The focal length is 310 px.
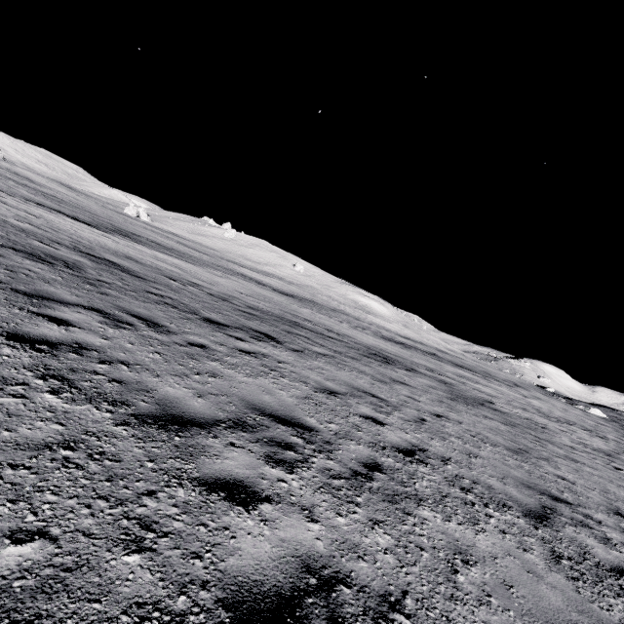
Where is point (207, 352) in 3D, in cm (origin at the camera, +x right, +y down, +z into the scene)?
(-212, 82, 632)

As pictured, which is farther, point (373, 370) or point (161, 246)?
point (161, 246)

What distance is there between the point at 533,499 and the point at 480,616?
4216mm

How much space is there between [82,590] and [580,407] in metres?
83.2

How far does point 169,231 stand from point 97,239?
200ft

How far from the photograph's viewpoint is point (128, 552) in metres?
1.93

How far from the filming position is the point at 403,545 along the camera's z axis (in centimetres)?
308

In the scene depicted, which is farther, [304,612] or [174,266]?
[174,266]

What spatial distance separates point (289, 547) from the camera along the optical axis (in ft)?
8.13

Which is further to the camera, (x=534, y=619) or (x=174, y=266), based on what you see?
(x=174, y=266)

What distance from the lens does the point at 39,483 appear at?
83.9 inches

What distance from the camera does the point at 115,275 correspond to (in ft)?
32.3

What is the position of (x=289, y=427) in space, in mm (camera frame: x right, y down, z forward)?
(-335, 1691, 4566)

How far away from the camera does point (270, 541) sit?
246cm

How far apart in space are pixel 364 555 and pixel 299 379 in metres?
4.43

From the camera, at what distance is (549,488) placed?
6.73m

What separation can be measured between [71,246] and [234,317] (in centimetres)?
680

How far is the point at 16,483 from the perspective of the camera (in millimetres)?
2062

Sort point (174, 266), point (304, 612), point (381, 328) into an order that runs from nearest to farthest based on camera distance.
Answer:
point (304, 612) < point (174, 266) < point (381, 328)

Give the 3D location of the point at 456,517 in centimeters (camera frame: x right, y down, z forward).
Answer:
(187, 265, 402)

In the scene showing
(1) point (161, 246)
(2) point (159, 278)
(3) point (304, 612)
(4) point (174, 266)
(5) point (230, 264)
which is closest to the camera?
(3) point (304, 612)

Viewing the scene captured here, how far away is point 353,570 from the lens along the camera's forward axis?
2518mm

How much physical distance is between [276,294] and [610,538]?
27.0m
